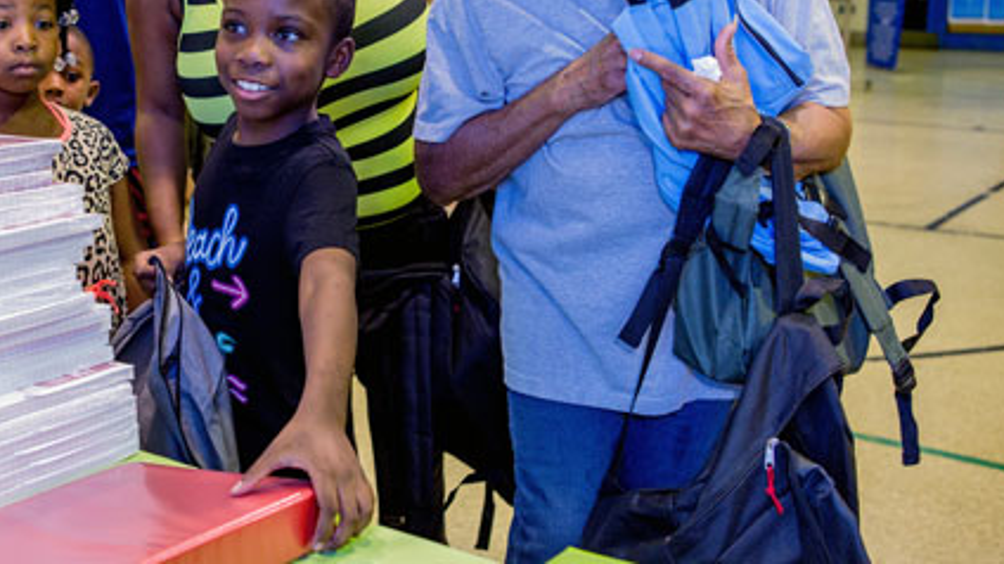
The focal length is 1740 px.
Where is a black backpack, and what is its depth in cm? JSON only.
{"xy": [763, 290], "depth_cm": 203.9}
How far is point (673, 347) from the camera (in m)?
2.10
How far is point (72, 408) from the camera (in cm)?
184.5
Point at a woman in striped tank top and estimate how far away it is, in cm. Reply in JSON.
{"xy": [363, 100], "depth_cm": 247.5}
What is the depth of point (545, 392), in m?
2.20
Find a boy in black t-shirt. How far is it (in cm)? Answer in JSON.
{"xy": [280, 228], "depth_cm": 215.8}
